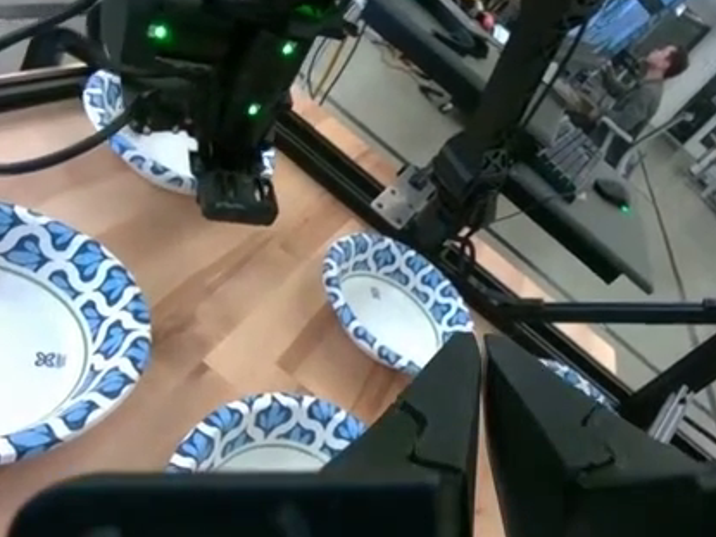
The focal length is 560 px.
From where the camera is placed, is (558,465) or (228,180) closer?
(558,465)

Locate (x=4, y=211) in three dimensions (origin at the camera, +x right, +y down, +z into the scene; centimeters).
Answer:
(-28.3, -4.6, 48.7)

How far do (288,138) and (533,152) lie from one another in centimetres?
68.9

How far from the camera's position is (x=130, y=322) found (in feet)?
1.56

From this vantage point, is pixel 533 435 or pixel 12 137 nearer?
pixel 533 435

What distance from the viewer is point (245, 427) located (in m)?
0.46

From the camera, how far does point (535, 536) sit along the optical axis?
6.8 cm

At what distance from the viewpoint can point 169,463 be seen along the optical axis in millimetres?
416

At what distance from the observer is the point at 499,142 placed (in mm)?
599

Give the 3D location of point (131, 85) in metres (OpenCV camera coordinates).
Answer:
(-0.150, -0.123, 0.394)

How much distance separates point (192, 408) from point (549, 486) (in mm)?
469

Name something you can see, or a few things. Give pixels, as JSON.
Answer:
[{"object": "person", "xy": [658, 71]}]

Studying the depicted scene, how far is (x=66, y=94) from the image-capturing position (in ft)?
2.36

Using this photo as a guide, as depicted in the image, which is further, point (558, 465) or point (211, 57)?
point (211, 57)

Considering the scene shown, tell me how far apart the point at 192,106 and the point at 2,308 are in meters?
0.23

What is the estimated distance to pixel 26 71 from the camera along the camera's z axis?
2.275 ft

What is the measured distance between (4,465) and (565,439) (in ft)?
1.40

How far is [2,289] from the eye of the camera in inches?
19.24
